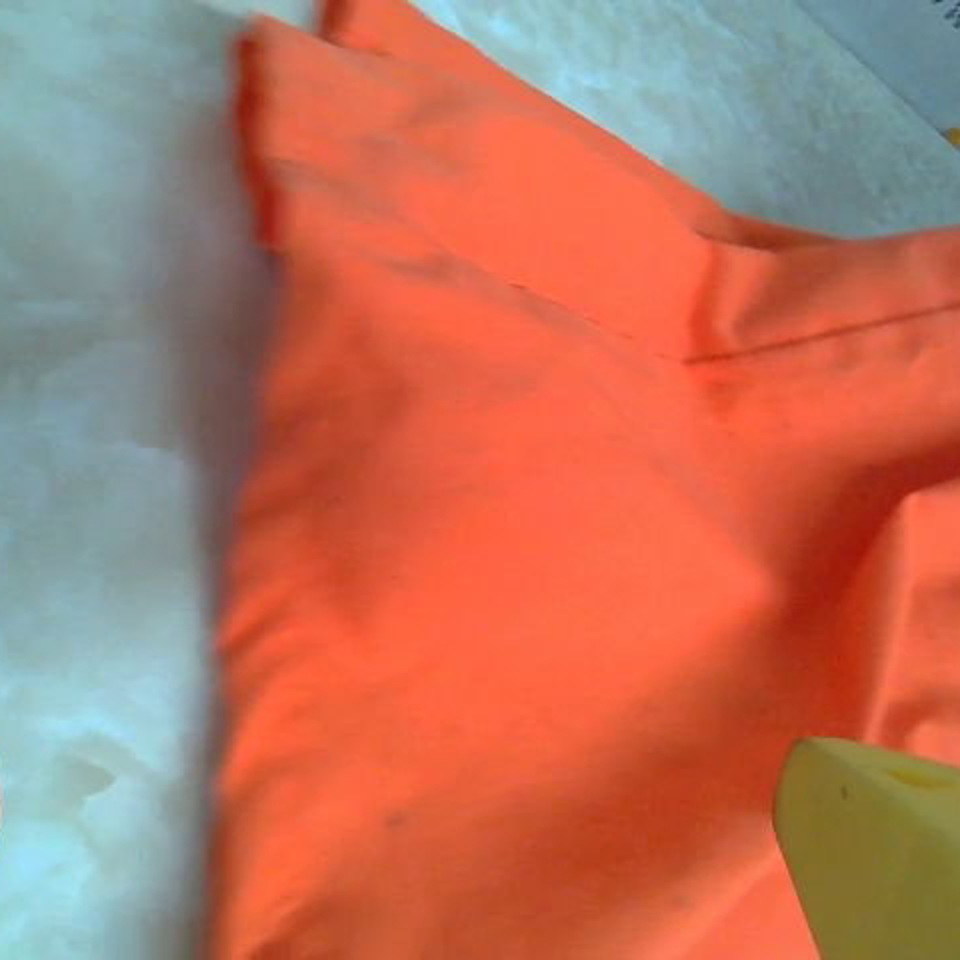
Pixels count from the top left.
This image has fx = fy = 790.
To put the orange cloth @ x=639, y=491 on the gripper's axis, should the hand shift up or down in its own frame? down
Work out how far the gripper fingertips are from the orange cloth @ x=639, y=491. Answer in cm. approximately 17.7 cm
